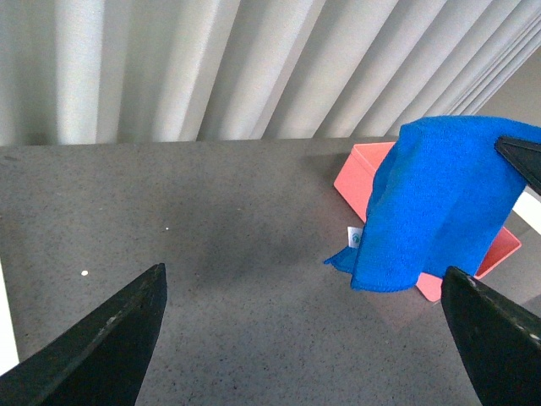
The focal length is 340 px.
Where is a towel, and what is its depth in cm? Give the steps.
Pixel: (439, 212)
Edge pixels: (387, 291), (485, 118)
Size in the image = sqrt((485 - 387)^2 + (291 - 118)^2) = 199 px
Real size ≈ 19.4 cm
Depth = focal length * real size / size in the image = 340 * 19.4 / 199 = 33.1 cm
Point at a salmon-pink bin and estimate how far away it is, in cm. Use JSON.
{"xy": [359, 181], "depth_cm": 68.1}
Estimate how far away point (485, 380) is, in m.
0.08
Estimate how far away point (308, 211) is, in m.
0.66
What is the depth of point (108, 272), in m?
0.41
